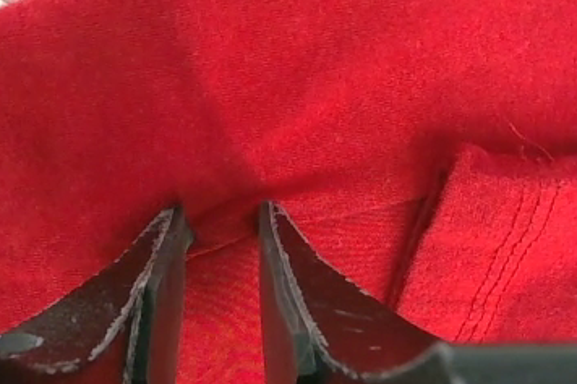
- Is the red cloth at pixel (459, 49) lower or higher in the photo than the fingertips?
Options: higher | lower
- higher
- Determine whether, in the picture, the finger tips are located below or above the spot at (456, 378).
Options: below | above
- above
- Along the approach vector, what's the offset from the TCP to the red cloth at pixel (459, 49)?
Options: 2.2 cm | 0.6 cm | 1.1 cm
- 2.2 cm
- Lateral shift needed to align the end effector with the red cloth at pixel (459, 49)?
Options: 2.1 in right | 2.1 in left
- 2.1 in right
